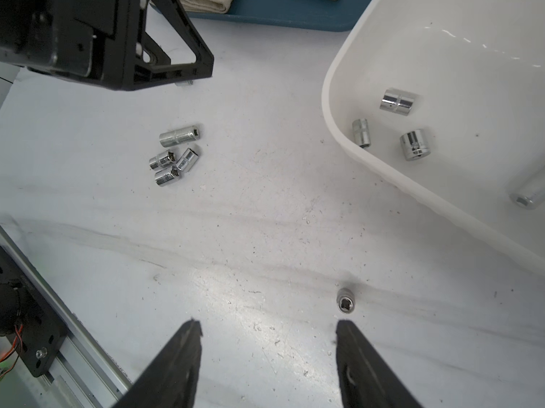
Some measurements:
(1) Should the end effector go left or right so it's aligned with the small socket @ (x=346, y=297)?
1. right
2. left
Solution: 1
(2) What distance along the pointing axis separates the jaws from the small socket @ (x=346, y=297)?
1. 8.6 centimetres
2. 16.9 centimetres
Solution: 1
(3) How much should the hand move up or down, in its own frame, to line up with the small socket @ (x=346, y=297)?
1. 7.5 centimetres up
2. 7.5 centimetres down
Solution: 2
